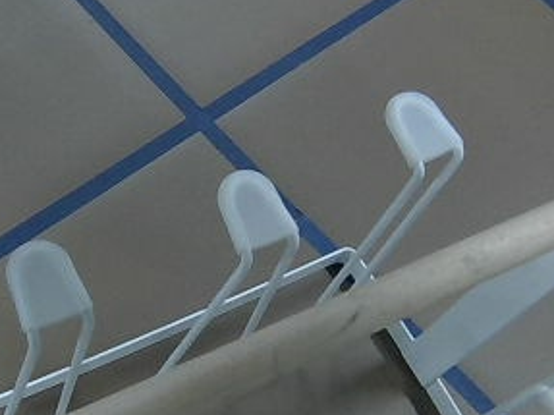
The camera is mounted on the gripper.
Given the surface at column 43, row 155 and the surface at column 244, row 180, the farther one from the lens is the surface at column 43, row 155.
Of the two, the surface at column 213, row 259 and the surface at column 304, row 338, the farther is the surface at column 213, row 259.
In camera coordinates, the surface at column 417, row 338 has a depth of 43 centimetres.
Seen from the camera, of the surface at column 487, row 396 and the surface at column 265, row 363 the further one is the surface at column 487, row 396.
